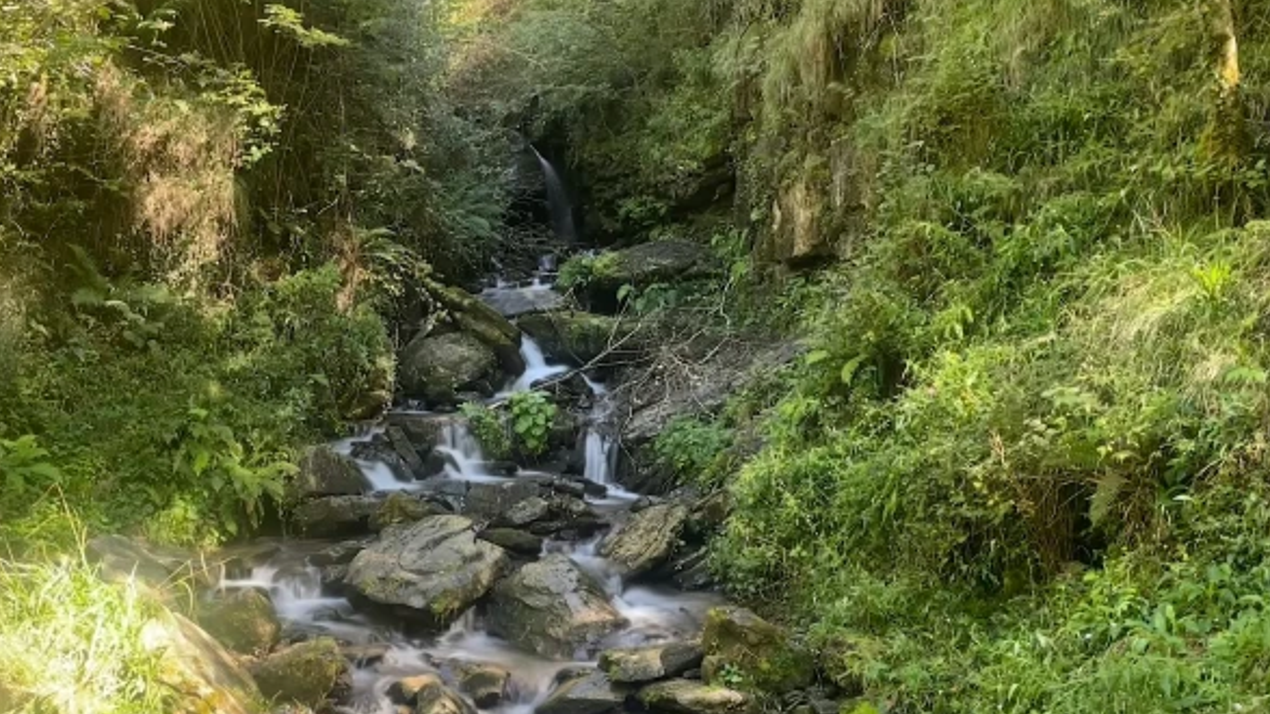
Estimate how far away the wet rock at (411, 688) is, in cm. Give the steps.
Edge pixels: (393, 703), (431, 673)
Actual size ≈ 33.3 cm
Apparent size = √((431 - 393)² + (703 - 673)²) = 48 px
Focal length ≈ 990 px
Distance from the camera = focal length × actual size / apparent size = 990 × 33.3 / 48 = 686.8 cm
